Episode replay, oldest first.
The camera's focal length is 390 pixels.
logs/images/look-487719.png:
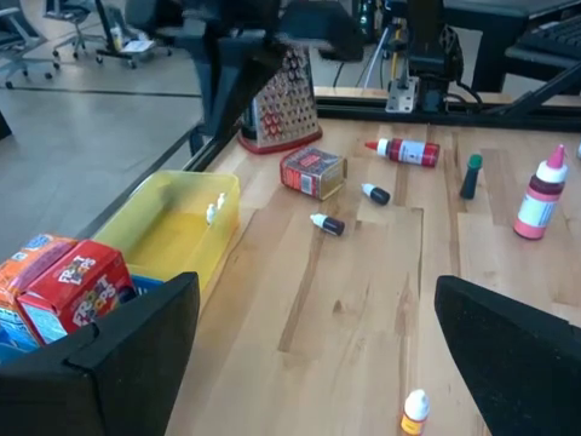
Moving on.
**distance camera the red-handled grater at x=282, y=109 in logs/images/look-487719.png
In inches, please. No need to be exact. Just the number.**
23

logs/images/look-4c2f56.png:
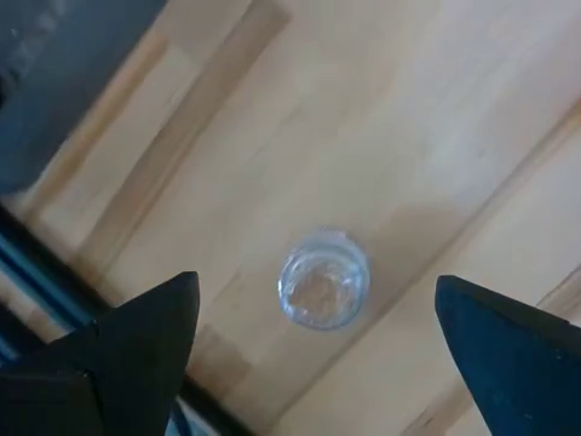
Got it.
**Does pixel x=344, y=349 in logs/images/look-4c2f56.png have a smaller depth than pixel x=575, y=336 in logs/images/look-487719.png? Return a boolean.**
False

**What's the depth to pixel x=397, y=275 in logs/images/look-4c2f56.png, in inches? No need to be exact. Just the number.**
9

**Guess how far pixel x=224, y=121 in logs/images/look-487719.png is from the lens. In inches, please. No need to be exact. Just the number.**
11

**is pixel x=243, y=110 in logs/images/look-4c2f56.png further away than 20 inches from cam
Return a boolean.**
False

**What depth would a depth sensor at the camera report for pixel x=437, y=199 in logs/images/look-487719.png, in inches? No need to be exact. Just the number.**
19

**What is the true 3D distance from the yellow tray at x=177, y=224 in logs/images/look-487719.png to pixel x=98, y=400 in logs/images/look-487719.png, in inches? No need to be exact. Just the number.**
17

